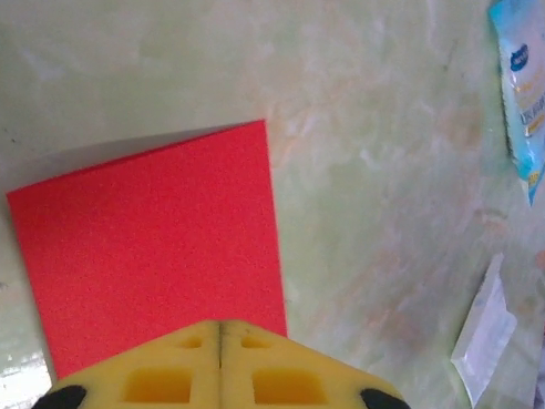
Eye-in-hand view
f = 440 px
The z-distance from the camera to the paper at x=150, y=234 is 5.6 in.
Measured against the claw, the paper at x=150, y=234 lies left.
